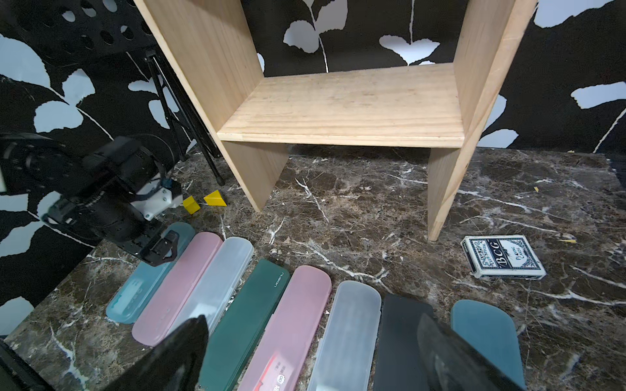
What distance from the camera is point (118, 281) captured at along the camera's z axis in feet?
1.637

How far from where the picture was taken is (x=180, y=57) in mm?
305

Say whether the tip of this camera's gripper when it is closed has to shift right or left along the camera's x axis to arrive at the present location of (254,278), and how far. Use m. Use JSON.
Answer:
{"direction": "left", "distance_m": 0.105}

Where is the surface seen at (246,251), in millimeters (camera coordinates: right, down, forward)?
(-134, 100, 465)

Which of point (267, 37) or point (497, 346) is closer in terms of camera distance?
point (497, 346)

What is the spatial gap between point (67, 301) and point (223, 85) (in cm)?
56.9

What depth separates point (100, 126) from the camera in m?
0.591

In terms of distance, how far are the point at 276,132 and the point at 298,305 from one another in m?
0.271

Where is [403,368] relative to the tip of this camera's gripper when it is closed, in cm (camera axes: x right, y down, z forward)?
(12.2, 15.5, 19.3)

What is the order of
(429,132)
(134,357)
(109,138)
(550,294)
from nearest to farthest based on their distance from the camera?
1. (429,132)
2. (550,294)
3. (134,357)
4. (109,138)

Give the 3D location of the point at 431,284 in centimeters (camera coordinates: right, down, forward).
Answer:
(20.5, 13.0, 36.8)

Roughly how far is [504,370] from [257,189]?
49.7cm

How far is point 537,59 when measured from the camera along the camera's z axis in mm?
409

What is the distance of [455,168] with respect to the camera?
0.289m

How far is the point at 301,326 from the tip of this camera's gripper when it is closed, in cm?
29.3

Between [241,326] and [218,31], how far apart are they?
1.504 feet

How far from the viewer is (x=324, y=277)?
0.396m

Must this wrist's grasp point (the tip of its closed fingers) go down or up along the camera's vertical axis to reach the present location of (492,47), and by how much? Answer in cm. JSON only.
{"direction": "up", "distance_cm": 18.2}

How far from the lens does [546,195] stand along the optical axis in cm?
42.5

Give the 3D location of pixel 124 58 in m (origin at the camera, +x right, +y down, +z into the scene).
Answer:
(-0.523, -0.376, 0.619)

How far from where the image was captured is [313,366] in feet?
1.089

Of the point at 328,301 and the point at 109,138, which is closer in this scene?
the point at 328,301

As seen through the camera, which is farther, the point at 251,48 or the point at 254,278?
the point at 251,48

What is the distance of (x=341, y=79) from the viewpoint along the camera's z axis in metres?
0.418

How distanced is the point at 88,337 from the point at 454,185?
70.4cm

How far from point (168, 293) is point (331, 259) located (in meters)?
0.336

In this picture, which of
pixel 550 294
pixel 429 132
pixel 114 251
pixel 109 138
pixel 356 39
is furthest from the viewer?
pixel 109 138
